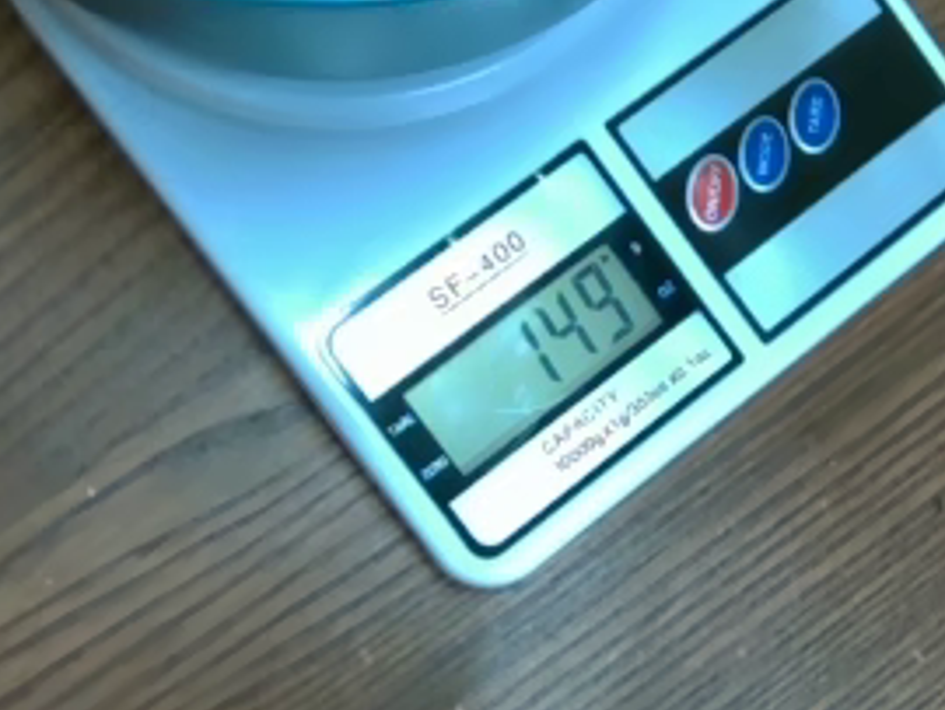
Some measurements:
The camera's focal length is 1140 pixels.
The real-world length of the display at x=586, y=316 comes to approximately 51 millimetres.
